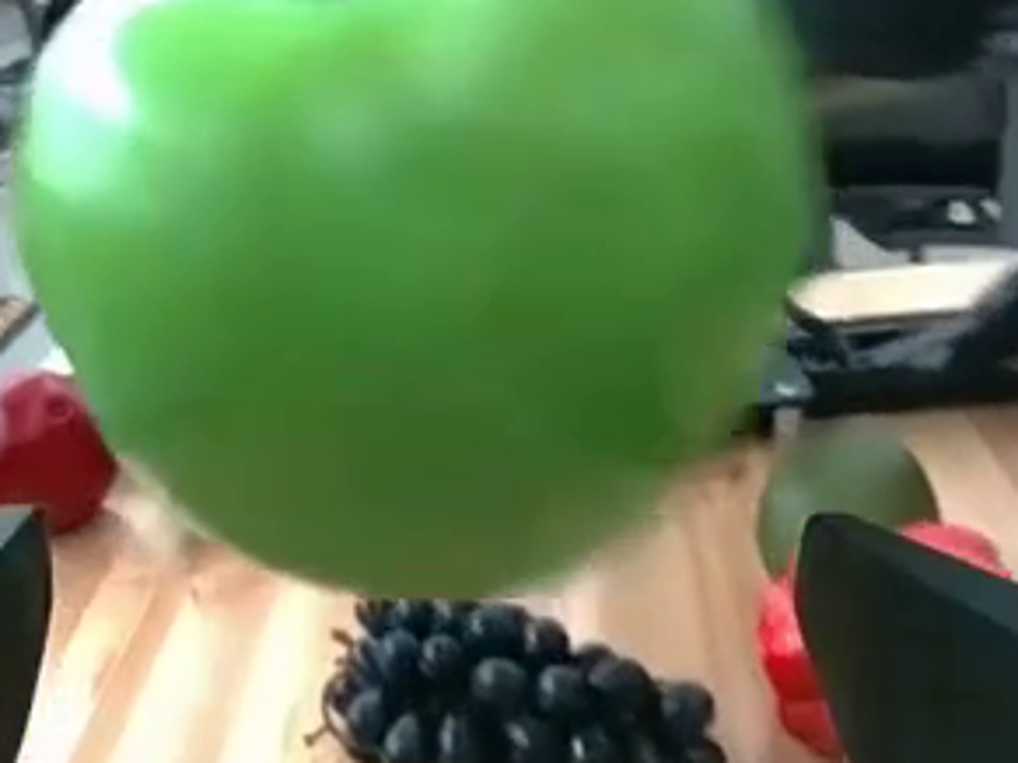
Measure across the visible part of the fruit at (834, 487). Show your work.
Real span: about 5.7 cm
Endpoints: (758, 514), (913, 460)
Span in the image = sqrt((913 - 758)^2 + (514 - 460)^2) = 164 px
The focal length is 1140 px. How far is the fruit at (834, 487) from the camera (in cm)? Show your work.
Depth = focal length * real span / span in the image = 1140 * 5.7 / 164 = 39.6 cm
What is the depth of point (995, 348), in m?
0.52
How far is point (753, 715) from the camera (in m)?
0.38
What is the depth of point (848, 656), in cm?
9.8
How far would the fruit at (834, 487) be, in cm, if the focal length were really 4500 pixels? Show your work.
Depth = focal length * real span / span in the image = 4500 * 5.7 / 164 = 156.4 cm
